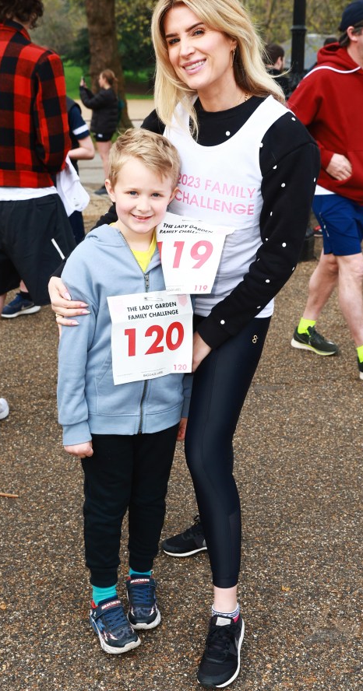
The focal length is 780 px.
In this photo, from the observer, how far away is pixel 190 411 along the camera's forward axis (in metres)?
2.39

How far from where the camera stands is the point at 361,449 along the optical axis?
12.5ft

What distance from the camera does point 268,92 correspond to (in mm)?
2254

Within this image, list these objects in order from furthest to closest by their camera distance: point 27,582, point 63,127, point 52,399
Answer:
point 52,399 → point 63,127 → point 27,582

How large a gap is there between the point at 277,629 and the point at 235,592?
0.90ft

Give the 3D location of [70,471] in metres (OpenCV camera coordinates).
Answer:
(-0.52, 0.59, 3.63)

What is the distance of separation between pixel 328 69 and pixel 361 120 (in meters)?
0.35

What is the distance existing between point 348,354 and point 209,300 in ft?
9.43

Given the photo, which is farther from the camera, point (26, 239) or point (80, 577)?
point (26, 239)

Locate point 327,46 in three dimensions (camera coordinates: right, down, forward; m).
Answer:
(0.87, -1.78, 4.60)

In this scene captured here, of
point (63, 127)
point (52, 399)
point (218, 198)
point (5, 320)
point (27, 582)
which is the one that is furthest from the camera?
point (5, 320)

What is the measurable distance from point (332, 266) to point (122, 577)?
2.69 m

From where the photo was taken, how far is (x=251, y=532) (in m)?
3.13

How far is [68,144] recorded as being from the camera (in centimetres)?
372

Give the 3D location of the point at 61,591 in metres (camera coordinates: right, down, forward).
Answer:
(-0.43, 0.88, 2.78)

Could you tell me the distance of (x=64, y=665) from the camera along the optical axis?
2.41 meters

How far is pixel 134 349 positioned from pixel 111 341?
71 millimetres

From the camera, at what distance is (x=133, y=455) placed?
2425mm

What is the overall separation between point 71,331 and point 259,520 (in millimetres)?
1402

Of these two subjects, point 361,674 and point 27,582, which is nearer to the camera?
point 361,674

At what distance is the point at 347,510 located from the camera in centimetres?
325

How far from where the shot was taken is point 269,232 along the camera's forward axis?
2183mm

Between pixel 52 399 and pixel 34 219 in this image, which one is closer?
pixel 34 219
